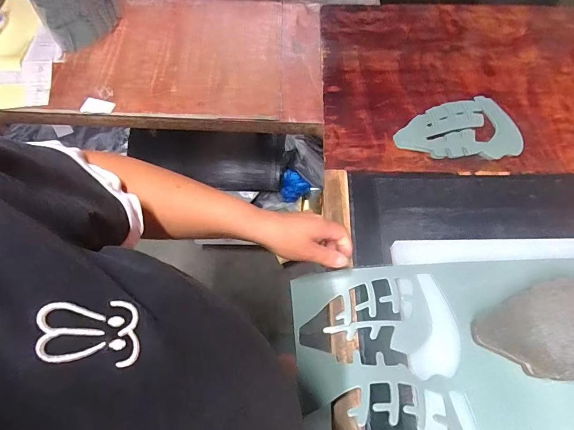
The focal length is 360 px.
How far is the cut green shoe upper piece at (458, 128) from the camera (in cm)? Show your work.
Edges: (393, 135), (522, 135)
Real span ≈ 20.9 cm
Apparent span = 522 - 393 = 129 px
Depth = focal length · real span / apparent span = 360 · 20.9 / 129 = 58.3 cm
